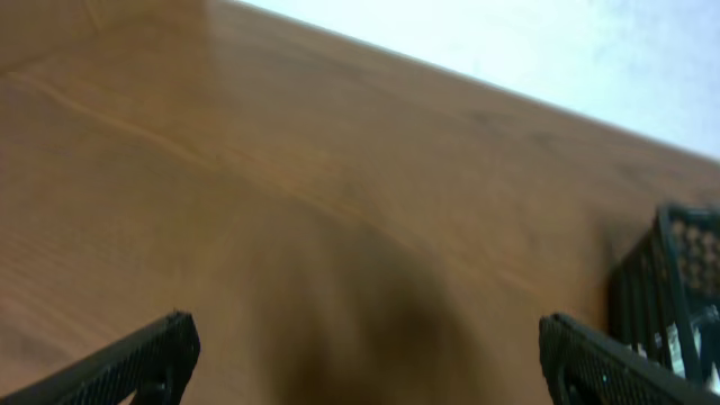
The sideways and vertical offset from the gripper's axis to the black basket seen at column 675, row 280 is 0.218 metres to the right and 0.086 metres down.
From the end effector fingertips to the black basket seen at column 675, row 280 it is 0.269 metres.
